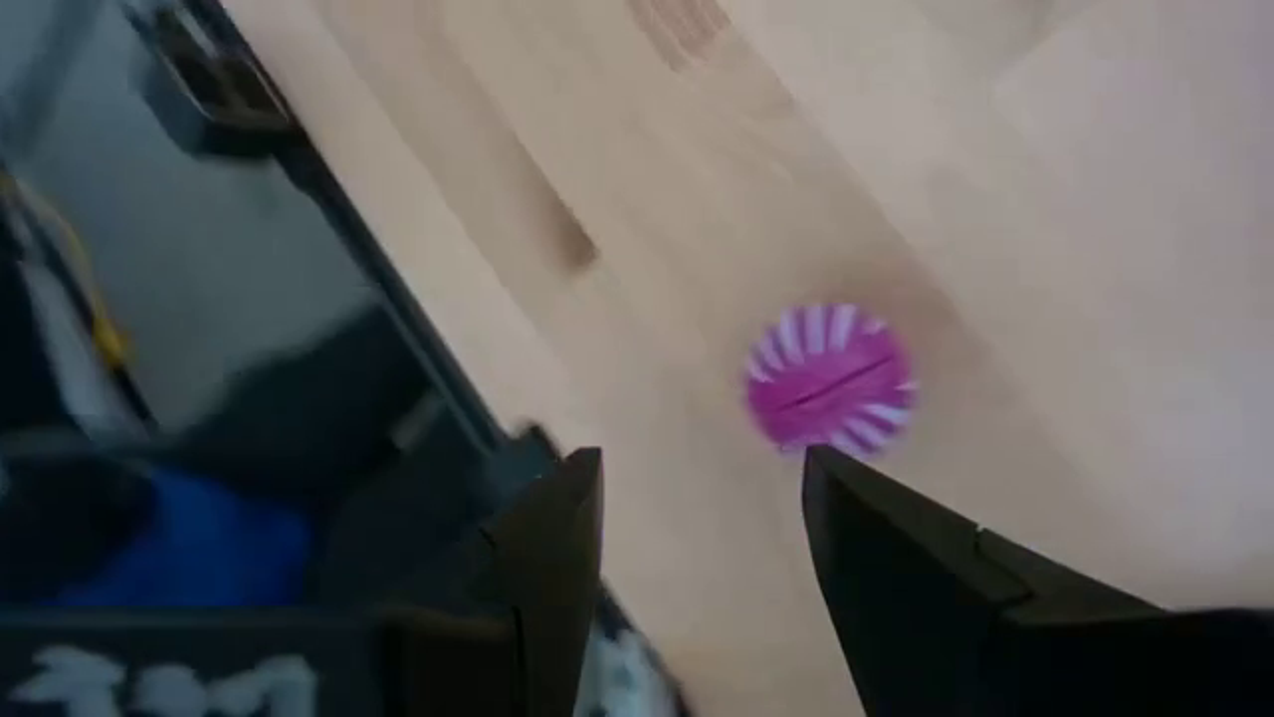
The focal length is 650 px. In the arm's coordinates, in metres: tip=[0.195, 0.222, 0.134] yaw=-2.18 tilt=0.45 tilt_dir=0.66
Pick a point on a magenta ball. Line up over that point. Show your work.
Magenta ball: at (831, 383)
Going straight down, the gripper lands at: (815, 355)
Error right in the image: about 0.004 m
Error up in the image: about -0.008 m
Image right, in the arm's axes = (cos(yaw), sin(yaw)) = (cos(-2.18), sin(-2.18)) = (-0.572, -0.820)
Image up, in the arm's axes = (-sin(yaw), cos(yaw)) = (0.820, -0.572)
Move = error right * image right + error up * image up = 0.004 * (-0.572, -0.820) + (-0.008) * (0.820, -0.572) = (-0.009, 0.001) m
New position = tip + move = (0.195, 0.222) + (-0.009, 0.001) = (0.186, 0.223) m
Distance to move = sqrt((-0.009)^2 + 0.001^2) = 0.009 m
Lined up before the move (within 0.02 m)? 0.009 < 0.02, so yes
